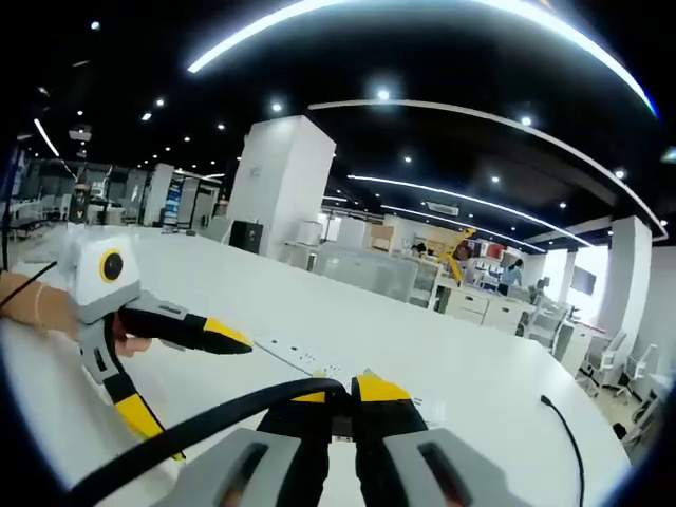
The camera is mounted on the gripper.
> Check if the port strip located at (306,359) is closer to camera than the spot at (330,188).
yes
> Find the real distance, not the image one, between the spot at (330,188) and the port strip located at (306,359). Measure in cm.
551.4 cm
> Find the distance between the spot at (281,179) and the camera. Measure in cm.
269.0 cm
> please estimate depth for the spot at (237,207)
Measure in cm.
303.2 cm
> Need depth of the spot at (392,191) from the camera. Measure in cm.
518.3 cm
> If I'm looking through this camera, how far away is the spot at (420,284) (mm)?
2061 mm
